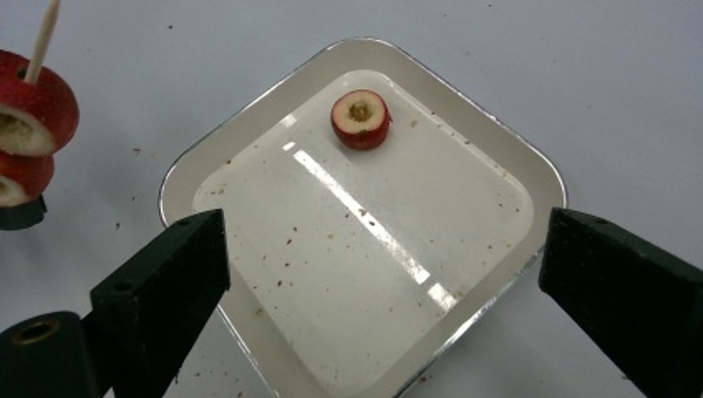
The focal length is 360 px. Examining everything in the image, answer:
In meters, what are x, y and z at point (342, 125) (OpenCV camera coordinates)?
(-0.004, -0.036, 0.177)

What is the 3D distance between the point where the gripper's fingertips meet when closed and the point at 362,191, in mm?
69

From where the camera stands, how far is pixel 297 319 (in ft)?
0.53

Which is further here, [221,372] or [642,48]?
[642,48]

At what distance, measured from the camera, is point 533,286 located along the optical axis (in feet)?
0.51

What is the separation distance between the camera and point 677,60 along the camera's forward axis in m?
0.19

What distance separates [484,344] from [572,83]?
14.6 cm

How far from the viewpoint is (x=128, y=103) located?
0.755ft

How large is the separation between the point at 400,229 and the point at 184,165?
0.12 m

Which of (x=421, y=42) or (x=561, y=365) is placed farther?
(x=421, y=42)

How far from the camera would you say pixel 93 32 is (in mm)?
263

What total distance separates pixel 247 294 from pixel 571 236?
0.14 metres

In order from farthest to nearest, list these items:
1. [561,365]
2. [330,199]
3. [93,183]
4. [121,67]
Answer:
1. [121,67]
2. [93,183]
3. [330,199]
4. [561,365]

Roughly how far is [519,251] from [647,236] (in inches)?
2.33

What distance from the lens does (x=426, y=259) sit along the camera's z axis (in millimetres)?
164

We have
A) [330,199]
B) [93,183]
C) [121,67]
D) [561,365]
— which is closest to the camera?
[561,365]

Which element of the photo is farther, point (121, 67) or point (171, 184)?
point (121, 67)

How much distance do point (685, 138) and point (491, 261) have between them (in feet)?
0.38

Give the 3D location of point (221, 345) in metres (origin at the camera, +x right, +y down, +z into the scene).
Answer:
(-0.059, 0.067, 0.163)

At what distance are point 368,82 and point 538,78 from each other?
0.307 feet

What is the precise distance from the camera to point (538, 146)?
182 millimetres

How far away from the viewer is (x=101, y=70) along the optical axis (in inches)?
9.68

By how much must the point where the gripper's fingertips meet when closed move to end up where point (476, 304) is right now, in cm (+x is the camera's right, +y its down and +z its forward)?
(4.1, 3.5, 2.9)

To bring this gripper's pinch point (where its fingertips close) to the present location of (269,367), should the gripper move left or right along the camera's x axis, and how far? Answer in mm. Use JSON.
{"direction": "left", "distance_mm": 42}

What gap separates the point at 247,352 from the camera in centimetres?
14.3

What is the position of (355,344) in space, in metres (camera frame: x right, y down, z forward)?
(0.002, 0.062, 0.154)

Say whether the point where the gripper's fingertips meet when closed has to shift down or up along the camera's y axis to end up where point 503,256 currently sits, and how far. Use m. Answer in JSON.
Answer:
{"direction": "down", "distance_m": 0.019}
